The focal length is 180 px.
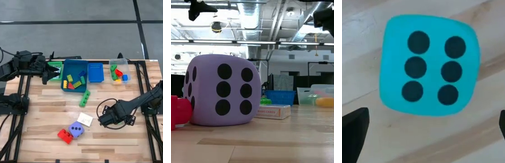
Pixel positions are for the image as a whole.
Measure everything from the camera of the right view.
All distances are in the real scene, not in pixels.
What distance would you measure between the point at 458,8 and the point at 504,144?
188 mm

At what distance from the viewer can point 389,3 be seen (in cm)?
20.4

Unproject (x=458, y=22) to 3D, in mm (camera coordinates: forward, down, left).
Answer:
(146, -47, -28)

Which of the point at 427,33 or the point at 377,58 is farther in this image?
the point at 377,58

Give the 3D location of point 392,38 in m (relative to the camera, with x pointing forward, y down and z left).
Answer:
(0.135, -0.032, 0.023)

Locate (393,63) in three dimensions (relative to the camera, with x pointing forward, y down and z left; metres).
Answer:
(0.137, -0.013, 0.023)

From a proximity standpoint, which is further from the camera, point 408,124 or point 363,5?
point 408,124

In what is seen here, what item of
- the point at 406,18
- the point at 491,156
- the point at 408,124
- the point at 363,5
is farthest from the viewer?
the point at 491,156

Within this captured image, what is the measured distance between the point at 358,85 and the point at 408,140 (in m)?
0.093

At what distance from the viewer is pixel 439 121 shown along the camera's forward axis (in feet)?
0.762

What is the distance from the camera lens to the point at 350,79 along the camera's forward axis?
0.211m

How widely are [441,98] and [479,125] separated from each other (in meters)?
0.119

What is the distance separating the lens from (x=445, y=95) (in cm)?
14.6

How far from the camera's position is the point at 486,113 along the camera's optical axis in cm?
23.8

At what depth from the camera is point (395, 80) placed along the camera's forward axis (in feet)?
0.458

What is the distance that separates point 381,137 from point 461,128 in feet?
0.339

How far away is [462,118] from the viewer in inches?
9.27

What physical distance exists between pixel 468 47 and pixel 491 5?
10.6cm

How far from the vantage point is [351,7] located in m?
0.200

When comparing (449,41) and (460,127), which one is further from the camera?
(460,127)

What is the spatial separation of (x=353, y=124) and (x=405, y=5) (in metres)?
0.162

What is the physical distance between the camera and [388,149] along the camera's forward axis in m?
0.230

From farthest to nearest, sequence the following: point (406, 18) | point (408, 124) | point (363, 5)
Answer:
point (408, 124) → point (363, 5) → point (406, 18)
